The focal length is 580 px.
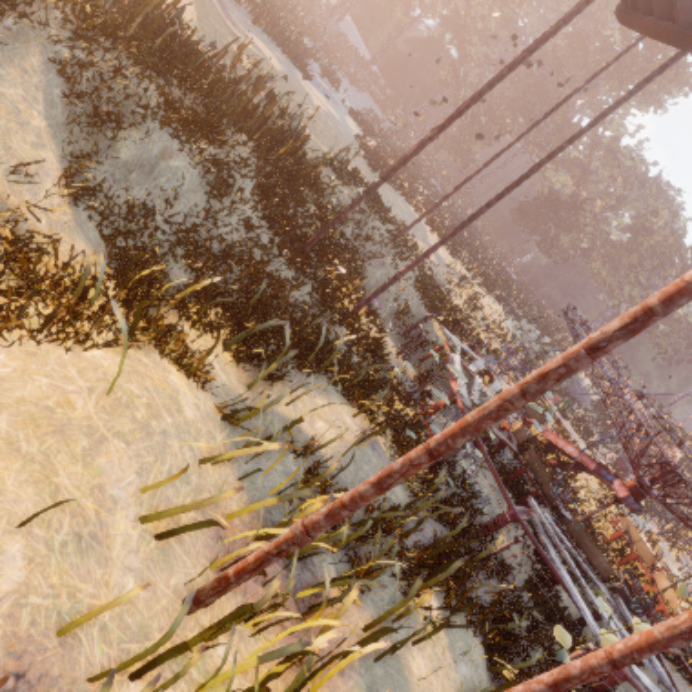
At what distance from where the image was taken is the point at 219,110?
11.9m

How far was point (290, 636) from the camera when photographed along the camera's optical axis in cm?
696

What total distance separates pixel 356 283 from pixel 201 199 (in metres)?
6.79

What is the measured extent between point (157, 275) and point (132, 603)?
5614mm

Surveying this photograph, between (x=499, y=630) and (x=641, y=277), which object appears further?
(x=641, y=277)

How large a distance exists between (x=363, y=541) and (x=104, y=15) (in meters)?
10.3

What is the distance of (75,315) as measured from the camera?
6.43m

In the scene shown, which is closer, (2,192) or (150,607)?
(150,607)

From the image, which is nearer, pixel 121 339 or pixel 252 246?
pixel 121 339

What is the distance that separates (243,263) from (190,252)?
4.53ft

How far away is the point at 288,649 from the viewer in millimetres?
5169

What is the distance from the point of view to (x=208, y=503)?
17.9 ft

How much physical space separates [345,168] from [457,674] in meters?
18.3

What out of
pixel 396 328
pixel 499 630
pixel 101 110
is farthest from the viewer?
pixel 396 328

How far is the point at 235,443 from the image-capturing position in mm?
7981

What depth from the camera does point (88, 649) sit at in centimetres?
425

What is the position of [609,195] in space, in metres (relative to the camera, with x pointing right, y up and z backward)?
(32.29, 19.24, -75.10)

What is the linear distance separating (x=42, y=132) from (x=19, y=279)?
2.79 metres

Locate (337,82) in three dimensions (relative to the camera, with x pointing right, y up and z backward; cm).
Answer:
(-68, 1952, -4107)

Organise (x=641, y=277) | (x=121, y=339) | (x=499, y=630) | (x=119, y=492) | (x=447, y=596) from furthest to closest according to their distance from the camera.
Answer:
(x=641, y=277), (x=499, y=630), (x=447, y=596), (x=121, y=339), (x=119, y=492)

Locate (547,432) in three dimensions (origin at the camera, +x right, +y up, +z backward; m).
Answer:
(6.76, -2.78, -21.59)

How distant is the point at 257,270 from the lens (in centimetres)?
1172

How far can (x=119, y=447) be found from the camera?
226 inches
